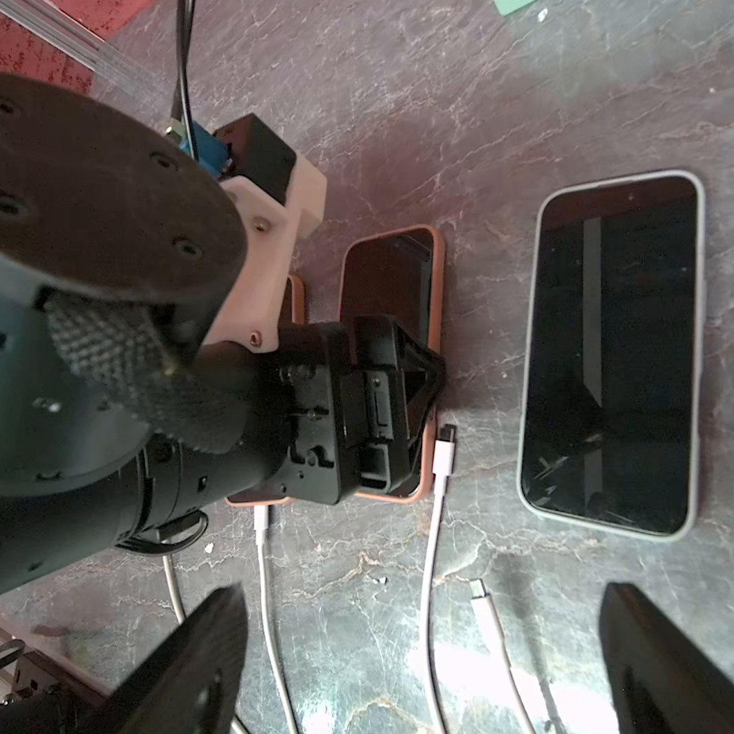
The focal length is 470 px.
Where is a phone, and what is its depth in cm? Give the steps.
Pixel: (607, 456)
Opposite edges: (605, 529), (618, 178)
Size in the image = sqrt((618 - 605)**2 + (529 - 178)**2) = 351 px
True size ~ 15.1 cm
Depth = focal length * true size / size in the image = 470 * 15.1 / 351 = 20.2 cm
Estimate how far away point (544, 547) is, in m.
0.219
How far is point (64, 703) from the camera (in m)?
0.377
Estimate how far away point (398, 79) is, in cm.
33.5
